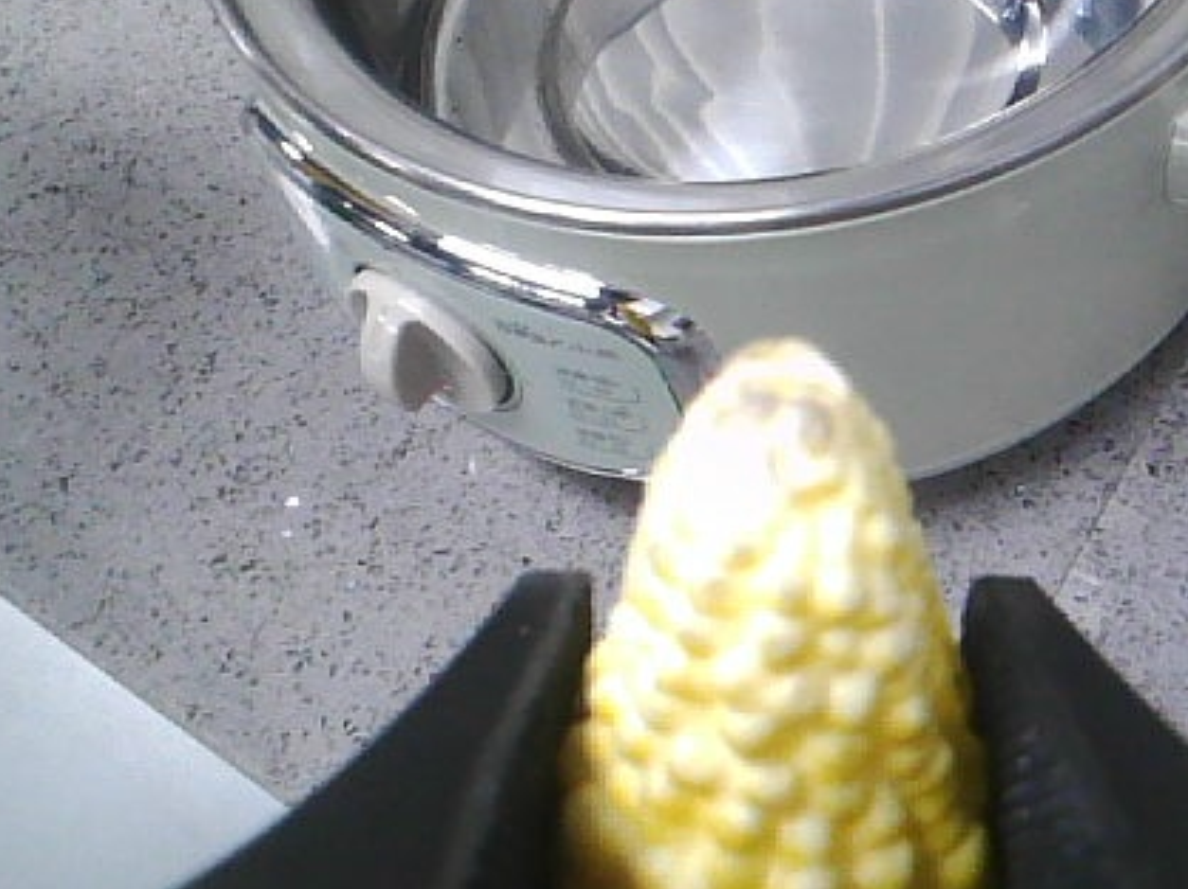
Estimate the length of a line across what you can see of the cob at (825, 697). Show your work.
Actual span ~ 2.7 cm
Endpoints: (586, 697), (967, 697)
Span in the image = 967 - 586 = 381 px
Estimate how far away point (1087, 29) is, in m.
0.353
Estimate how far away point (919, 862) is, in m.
0.091
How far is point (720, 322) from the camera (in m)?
0.258
